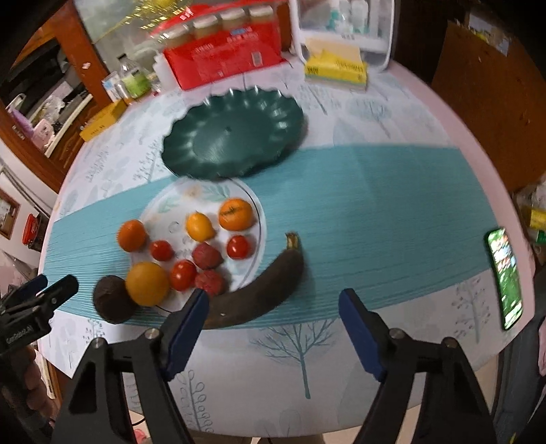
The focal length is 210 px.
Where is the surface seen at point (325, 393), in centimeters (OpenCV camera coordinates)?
(5.3, 16.1, 16.3)

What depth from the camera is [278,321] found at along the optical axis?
0.201 metres

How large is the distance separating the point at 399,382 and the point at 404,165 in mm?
305

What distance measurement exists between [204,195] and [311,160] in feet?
0.514

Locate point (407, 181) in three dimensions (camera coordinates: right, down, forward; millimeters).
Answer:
(192, -77, 247)

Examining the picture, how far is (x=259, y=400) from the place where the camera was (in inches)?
6.57

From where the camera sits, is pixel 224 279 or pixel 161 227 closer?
pixel 224 279

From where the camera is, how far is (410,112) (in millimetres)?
309

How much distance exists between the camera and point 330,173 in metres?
0.264

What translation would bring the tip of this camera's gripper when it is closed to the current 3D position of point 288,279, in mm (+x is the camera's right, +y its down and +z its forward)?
(13, 5, 63)

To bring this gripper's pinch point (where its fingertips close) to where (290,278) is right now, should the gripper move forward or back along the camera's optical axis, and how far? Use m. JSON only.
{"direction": "forward", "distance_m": 0.063}

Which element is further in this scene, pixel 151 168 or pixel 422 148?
pixel 151 168

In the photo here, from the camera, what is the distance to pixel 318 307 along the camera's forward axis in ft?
0.660

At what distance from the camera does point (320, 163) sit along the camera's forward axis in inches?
10.72

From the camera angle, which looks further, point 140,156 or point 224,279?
point 140,156

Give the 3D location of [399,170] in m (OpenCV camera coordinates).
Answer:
(0.183, -0.094, 0.255)

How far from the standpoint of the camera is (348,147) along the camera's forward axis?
0.280m

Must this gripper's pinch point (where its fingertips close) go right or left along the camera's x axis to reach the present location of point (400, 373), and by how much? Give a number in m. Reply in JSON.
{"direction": "right", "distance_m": 0.042}

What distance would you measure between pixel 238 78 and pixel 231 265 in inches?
18.96

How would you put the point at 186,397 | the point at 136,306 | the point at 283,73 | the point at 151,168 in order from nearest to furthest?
1. the point at 186,397
2. the point at 136,306
3. the point at 151,168
4. the point at 283,73

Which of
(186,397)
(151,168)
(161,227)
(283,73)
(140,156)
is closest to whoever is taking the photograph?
(186,397)

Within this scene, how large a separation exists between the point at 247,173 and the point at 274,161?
4.2 centimetres

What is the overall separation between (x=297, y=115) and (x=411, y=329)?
0.331m

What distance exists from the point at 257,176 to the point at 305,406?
0.941 ft

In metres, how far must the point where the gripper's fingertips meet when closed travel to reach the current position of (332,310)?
0.099

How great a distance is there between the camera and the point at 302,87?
36.5cm

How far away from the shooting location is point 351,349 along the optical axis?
7.04 inches
